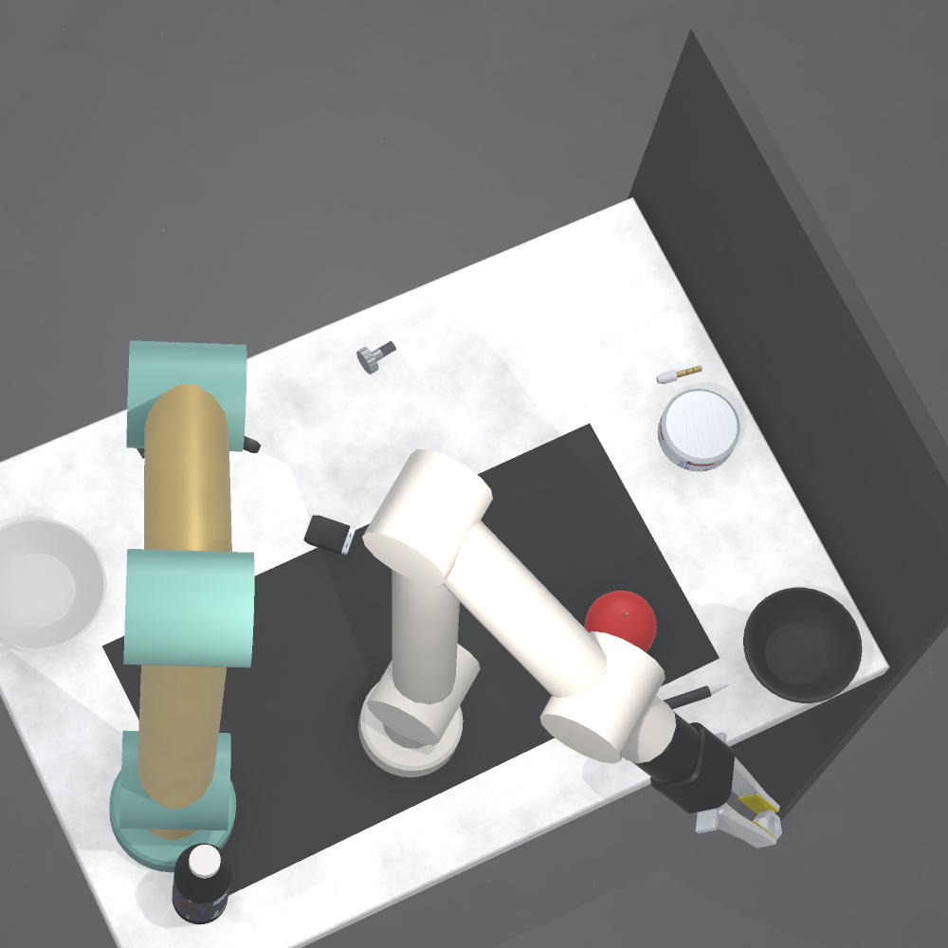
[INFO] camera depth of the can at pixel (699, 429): 3.41 meters.
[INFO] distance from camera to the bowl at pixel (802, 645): 3.38 meters.
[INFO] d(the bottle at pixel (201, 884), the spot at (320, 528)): 0.45 meters.
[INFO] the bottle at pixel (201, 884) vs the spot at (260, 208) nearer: The bottle at pixel (201, 884).
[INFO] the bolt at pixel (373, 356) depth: 3.41 meters.
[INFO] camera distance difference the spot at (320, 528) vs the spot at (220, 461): 0.58 meters.
